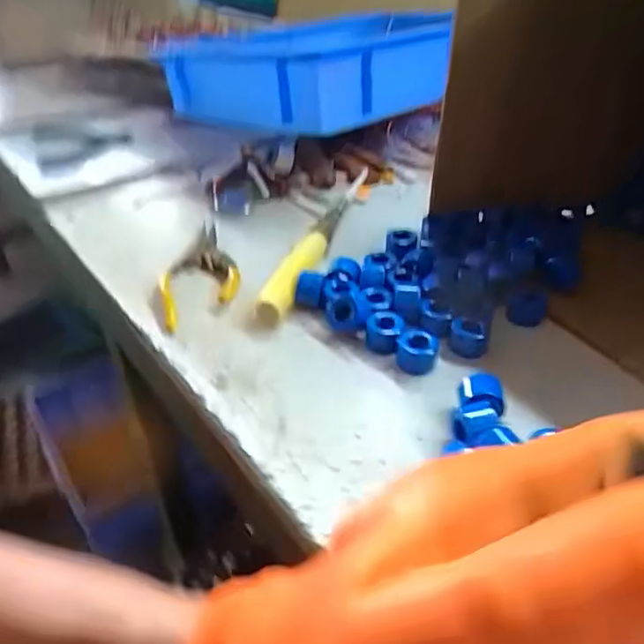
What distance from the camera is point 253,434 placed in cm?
35.4

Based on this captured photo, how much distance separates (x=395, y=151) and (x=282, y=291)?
31.2cm

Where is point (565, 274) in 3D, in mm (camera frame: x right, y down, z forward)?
(192, -37, 473)

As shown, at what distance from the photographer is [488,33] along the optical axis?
468 mm

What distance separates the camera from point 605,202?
1.904 feet

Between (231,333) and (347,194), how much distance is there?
237 mm

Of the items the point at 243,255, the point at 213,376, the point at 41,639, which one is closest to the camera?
the point at 41,639

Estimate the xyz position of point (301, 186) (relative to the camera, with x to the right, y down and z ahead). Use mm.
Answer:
(-22, -143, 630)

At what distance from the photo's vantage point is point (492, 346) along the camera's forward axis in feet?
1.48

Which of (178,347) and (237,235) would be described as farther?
(237,235)

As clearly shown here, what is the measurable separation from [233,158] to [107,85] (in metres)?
0.45

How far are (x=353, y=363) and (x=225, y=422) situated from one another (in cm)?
9.8

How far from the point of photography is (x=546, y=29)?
1.593ft

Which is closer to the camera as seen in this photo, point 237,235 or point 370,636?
point 370,636

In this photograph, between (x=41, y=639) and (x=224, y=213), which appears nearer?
(x=41, y=639)

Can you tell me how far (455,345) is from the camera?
0.41 m

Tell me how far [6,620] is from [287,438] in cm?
16.0

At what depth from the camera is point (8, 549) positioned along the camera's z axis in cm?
29.2

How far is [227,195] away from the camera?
0.63m

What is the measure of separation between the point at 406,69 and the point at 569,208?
1.005 feet

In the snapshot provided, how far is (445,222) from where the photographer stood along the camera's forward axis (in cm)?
53.1

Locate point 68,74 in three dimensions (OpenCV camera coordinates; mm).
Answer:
(-477, -466, 1126)

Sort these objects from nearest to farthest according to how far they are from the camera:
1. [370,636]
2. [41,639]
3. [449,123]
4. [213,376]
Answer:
[370,636], [41,639], [213,376], [449,123]
